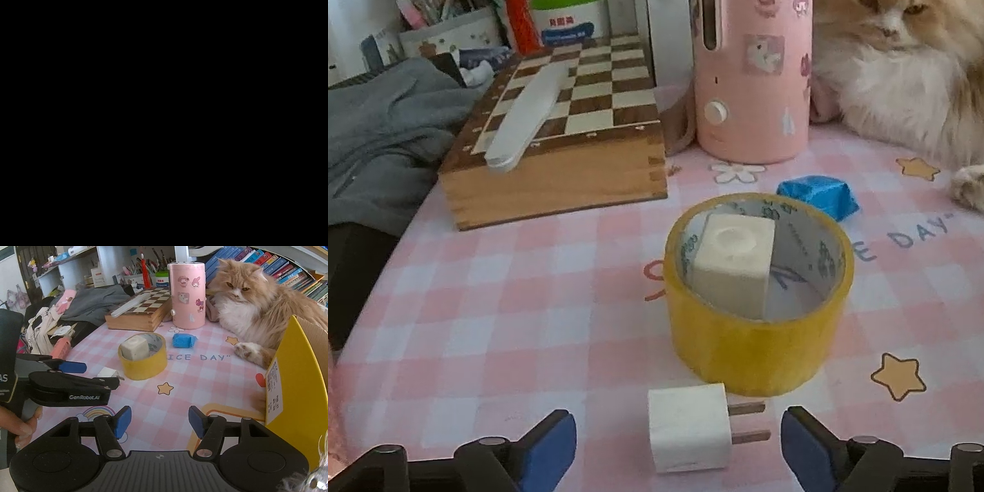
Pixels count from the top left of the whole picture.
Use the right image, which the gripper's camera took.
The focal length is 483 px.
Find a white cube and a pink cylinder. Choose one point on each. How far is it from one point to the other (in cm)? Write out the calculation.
White cube: at (735, 257), depth ~ 18.2 cm
Pink cylinder: at (751, 50), depth ~ 27.2 cm
Offset across the image ~ 14.2 cm
Depth offset = 27.2 - 18.2 = 9.0 cm
Total distance = sqrt(offset across the image**2 + depth offset**2) = sqrt(14.2**2 + 9.0**2) = 16.8 cm
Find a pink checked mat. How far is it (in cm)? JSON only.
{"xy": [525, 308], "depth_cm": 24.4}
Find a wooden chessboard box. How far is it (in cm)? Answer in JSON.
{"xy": [563, 140], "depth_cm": 27.8}
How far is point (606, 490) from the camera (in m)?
0.172
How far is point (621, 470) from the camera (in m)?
0.178
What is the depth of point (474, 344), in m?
0.228
